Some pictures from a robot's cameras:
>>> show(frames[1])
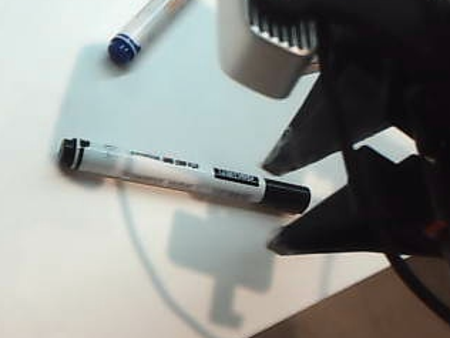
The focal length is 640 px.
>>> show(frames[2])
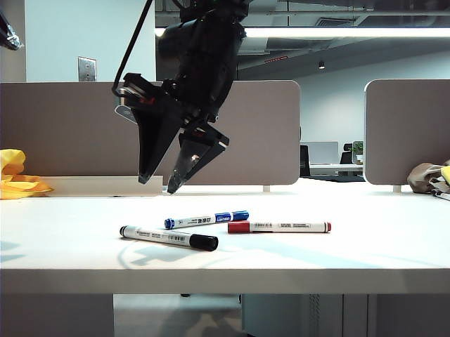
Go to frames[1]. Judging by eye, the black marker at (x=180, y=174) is 35 centimeters from the camera.
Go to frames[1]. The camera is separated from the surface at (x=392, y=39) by 20 centimeters.
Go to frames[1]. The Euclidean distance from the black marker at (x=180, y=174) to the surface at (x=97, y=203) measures 5 centimeters.
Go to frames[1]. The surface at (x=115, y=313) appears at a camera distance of 32 centimeters.
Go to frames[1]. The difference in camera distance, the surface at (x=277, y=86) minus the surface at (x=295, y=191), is -19 centimeters.
